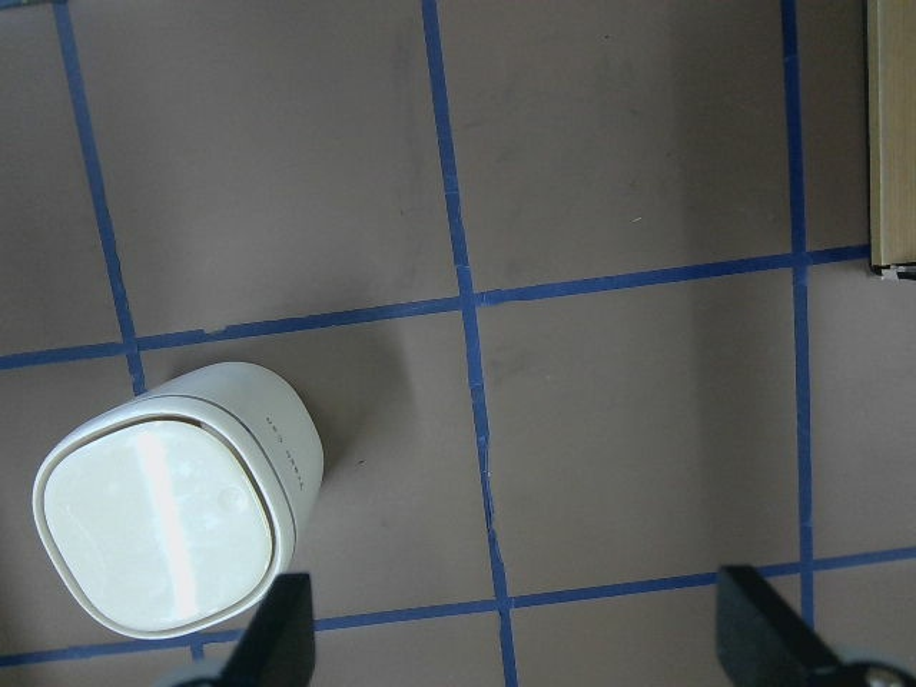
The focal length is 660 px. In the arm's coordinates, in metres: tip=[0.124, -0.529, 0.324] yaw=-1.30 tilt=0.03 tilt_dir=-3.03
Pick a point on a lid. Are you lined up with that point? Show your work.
Lid: pixel (158, 521)
Going straight down, the gripper lands at: (481, 368)
Offset right in the picture ≈ -0.178 m
Offset up in the picture ≈ -0.059 m
Picture right, in the arm's axes = (cos(yaw), sin(yaw)) = (cos(-1.30), sin(-1.30)) = (0.267, -0.964)
Picture up, in the arm's axes = (-sin(yaw), cos(yaw)) = (0.964, 0.267)
Move = offset right * picture right + offset up * picture up = -0.178 * (0.267, -0.964) + (-0.059) * (0.964, 0.267) = (-0.104, 0.156) m
Target = tip + move = (0.124, -0.529) + (-0.104, 0.156) = (0.020, -0.373) m
Length of the move = sqrt((-0.104)^2 + 0.156^2) = 0.187 m
Lined up (within 0.02 m)? 0.187 >= 0.02, so no
